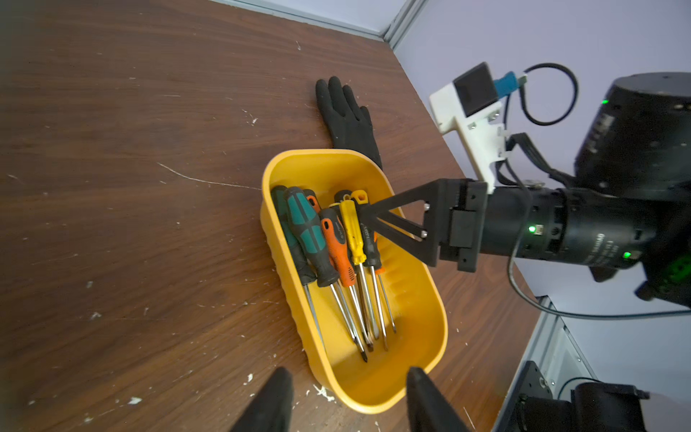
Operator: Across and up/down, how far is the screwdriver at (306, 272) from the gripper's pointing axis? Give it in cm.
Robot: left: 4.2, then down: 6.1
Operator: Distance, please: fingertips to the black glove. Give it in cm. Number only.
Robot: 37.4
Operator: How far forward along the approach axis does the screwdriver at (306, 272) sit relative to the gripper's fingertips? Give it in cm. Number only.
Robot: 14.7
